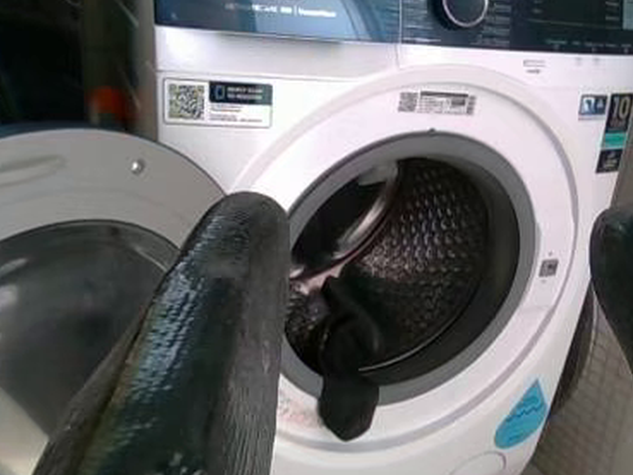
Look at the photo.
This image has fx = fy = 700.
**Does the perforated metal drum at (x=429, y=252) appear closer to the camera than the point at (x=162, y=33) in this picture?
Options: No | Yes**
No

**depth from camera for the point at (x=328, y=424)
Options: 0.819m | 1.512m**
0.819m

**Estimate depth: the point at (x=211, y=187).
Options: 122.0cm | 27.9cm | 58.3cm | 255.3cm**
58.3cm

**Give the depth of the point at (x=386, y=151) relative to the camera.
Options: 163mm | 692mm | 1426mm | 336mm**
692mm

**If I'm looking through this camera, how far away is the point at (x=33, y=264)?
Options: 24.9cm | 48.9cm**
48.9cm

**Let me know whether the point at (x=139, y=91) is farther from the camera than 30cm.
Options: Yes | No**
Yes

